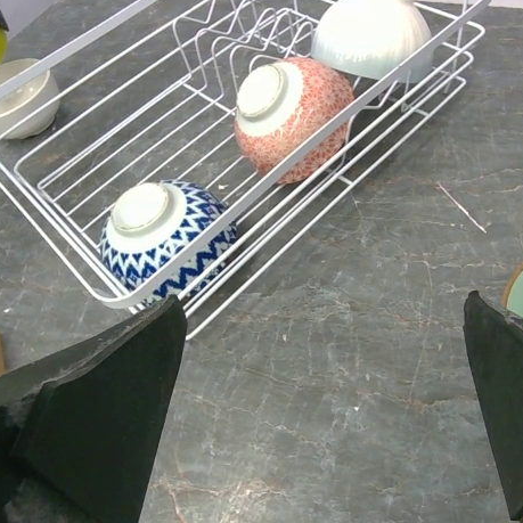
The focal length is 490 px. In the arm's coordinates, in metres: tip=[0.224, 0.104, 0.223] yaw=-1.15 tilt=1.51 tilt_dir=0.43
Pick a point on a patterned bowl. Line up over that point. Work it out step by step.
Patterned bowl: pixel (164, 210)
Where the gripper would land: (380, 465)
Offset right in the image ≈ -0.147 m
Offset up in the image ≈ 0.171 m
Image right, in the arm's axes = (cos(yaw), sin(yaw)) = (cos(-1.15), sin(-1.15)) = (0.408, -0.913)
Image up, in the arm's axes = (-sin(yaw), cos(yaw)) = (0.913, 0.408)
Move = offset right × image right + offset up × image up = -0.147 × (0.408, -0.913) + 0.171 × (0.913, 0.408) = (0.096, 0.204) m
Goal = tip + move = (0.224, 0.104) + (0.096, 0.204) = (0.320, 0.308) m
Length of the move = √(0.096² + 0.204²) = 0.225 m
Lined up to begin with (within 0.02 m)? 0.225 ≥ 0.02, so no
